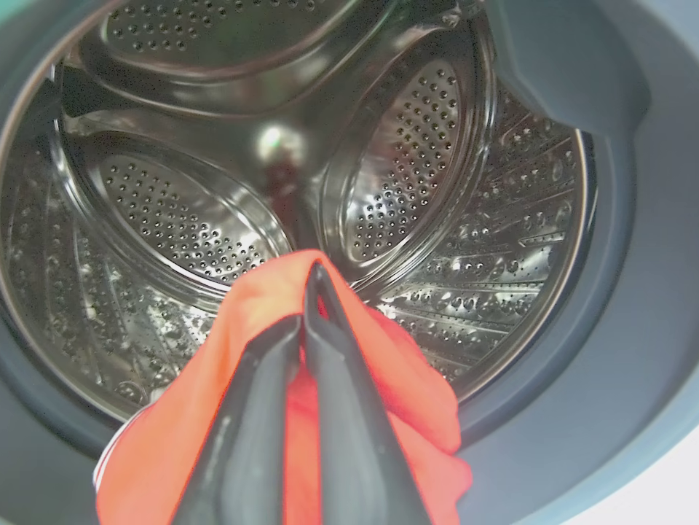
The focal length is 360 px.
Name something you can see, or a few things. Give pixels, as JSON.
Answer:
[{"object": "red clothes", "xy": [399, 378]}, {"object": "steel drum", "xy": [172, 211]}]

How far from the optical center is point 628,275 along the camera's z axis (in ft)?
0.616

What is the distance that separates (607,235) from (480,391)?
145 millimetres

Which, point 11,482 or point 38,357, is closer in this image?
point 11,482

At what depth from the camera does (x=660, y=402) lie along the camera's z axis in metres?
0.173

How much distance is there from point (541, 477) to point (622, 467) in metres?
0.043

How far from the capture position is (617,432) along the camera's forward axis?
19.2 centimetres

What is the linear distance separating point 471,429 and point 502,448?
2.6cm

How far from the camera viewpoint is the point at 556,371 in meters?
0.235

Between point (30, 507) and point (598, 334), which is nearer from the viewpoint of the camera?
point (30, 507)

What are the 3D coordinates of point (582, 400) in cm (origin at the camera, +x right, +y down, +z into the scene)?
(12.9, 7.7, 21.3)

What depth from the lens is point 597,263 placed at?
0.695 ft

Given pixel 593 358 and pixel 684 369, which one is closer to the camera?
pixel 684 369

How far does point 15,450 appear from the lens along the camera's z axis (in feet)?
0.472

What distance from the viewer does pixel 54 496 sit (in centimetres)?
15.6

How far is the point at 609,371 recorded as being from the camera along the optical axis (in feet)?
0.662

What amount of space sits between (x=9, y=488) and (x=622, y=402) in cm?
29.3

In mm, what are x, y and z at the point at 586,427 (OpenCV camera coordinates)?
(128, 90, 208)
